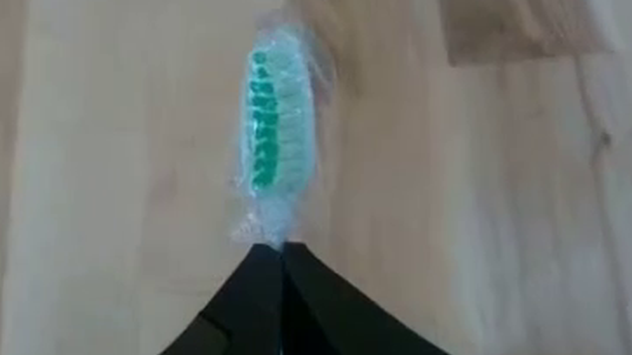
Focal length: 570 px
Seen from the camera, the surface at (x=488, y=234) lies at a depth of 0.152 m.
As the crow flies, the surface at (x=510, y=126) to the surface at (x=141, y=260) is 0.106 m.
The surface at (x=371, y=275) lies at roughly 0.151 m from the camera.
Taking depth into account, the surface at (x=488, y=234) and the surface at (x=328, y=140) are 0.048 m apart.
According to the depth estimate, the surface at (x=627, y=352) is 0.144 m from the camera.
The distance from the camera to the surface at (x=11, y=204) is 0.161 m.
